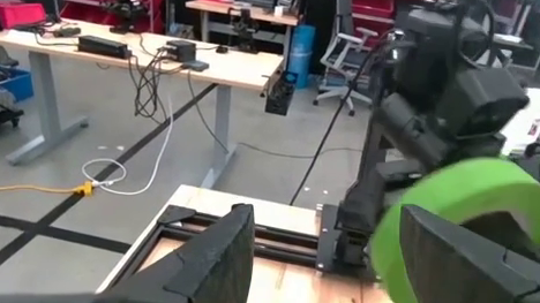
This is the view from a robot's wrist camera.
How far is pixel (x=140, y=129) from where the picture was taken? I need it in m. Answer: 3.05
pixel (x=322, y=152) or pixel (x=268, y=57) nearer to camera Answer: pixel (x=268, y=57)
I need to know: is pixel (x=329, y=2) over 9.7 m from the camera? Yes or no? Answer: No
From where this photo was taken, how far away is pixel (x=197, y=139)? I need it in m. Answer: 2.98
